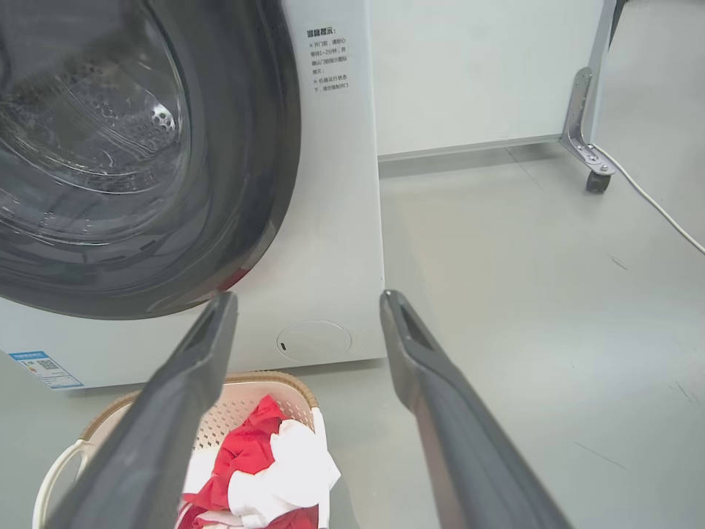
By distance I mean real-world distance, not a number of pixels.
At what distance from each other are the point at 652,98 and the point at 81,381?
183.7 centimetres

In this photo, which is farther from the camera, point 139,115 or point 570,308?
point 570,308

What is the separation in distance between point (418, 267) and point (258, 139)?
0.53 metres

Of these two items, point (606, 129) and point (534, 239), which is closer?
point (534, 239)

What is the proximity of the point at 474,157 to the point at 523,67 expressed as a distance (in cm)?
28.2

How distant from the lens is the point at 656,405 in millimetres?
508

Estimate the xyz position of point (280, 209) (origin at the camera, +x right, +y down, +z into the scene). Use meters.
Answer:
(-0.071, -0.053, 0.351)

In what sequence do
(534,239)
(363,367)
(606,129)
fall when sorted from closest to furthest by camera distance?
(363,367)
(534,239)
(606,129)

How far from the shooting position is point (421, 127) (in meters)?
0.99

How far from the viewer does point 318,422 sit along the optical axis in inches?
14.59

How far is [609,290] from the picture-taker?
680 mm

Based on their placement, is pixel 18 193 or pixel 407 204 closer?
pixel 18 193

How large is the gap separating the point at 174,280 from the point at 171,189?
103 millimetres

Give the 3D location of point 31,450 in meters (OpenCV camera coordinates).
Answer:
(-0.540, 0.311, 0.526)

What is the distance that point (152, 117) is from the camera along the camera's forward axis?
36.4 cm

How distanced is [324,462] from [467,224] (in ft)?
2.24

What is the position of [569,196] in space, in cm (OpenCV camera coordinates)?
(52.3, -16.3, 92.8)

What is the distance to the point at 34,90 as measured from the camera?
337mm

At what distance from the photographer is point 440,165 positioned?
1.15m

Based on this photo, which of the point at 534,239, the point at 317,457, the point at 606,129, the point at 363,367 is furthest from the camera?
the point at 606,129

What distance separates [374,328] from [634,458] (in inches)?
14.47

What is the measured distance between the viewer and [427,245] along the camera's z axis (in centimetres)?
84.2

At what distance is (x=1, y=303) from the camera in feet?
1.42
